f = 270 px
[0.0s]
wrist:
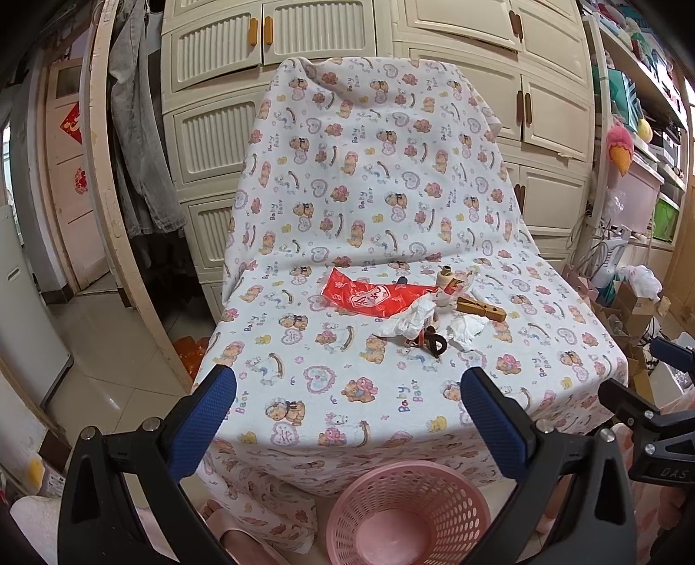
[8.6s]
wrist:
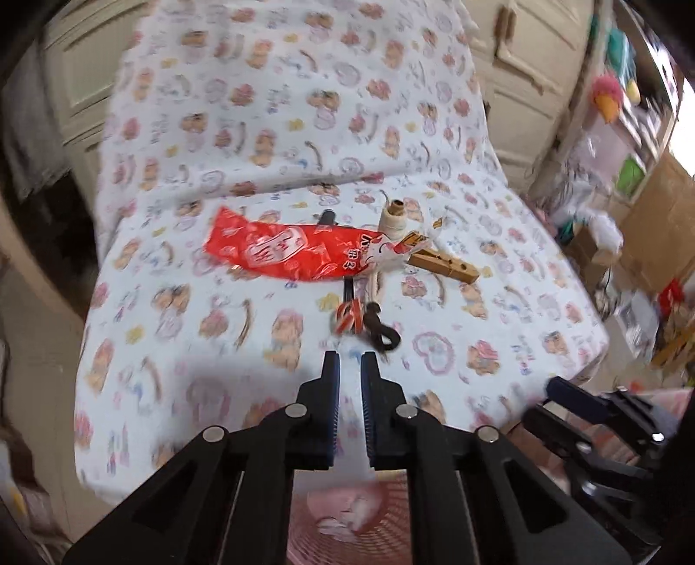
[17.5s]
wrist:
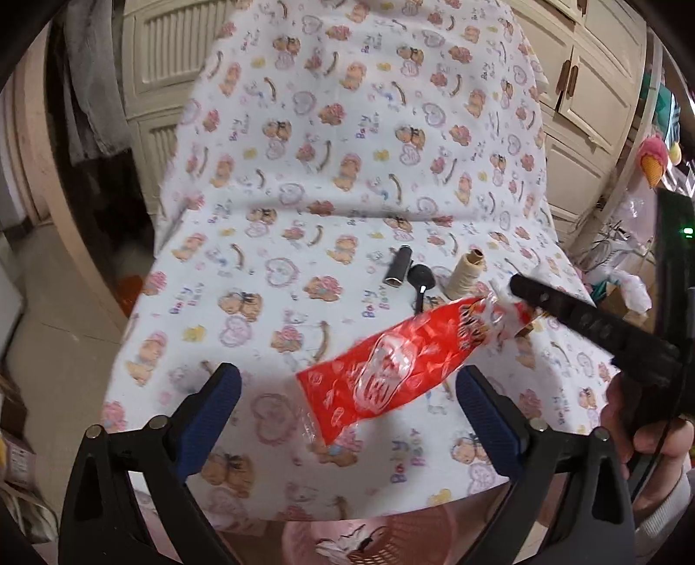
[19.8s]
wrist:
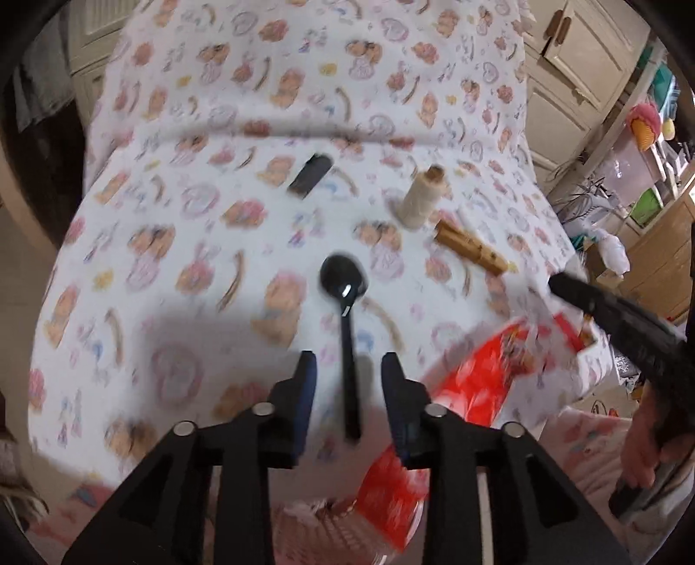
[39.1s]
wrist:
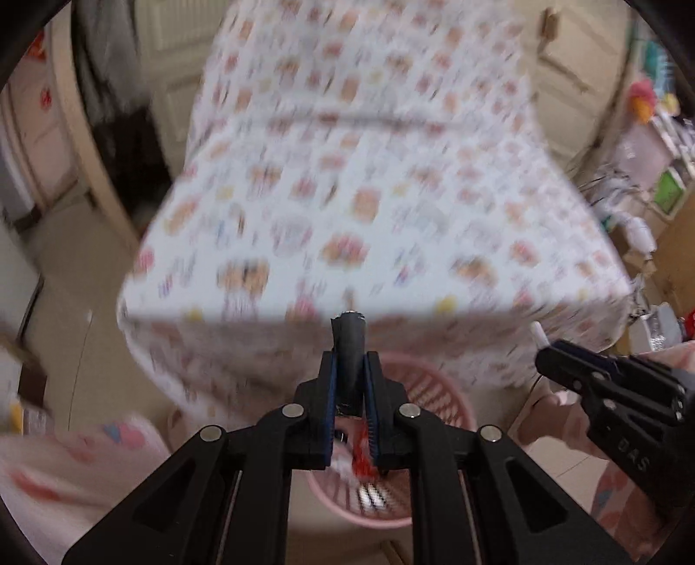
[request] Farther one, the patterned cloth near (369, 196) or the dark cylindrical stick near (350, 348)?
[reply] patterned cloth
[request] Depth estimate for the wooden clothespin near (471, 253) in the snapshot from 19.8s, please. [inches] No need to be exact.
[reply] 8
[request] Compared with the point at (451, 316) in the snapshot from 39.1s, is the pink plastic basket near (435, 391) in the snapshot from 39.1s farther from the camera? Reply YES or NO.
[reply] YES
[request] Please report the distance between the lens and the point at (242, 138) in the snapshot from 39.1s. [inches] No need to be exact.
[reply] 12
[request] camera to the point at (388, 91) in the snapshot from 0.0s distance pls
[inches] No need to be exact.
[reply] 16
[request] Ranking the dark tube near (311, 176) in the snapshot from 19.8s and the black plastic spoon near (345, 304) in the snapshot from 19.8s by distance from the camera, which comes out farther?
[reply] dark tube
